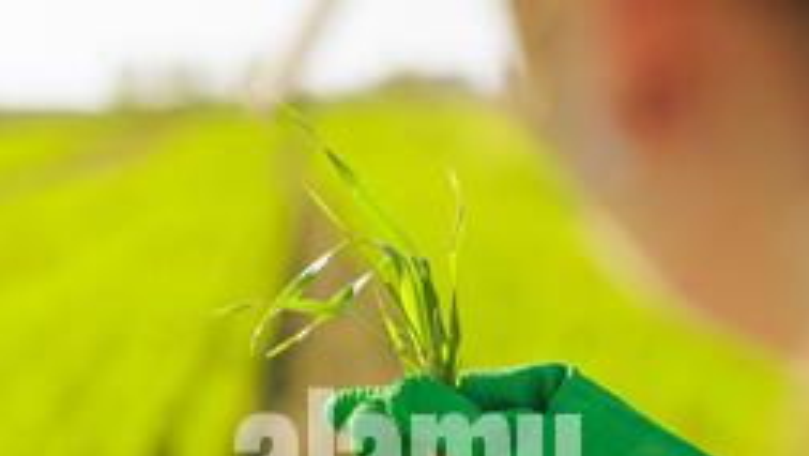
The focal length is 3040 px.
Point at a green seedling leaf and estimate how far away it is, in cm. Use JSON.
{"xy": [383, 274], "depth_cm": 135.8}
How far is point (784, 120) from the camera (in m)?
0.982
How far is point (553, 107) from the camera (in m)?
1.029
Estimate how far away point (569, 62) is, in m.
1.015
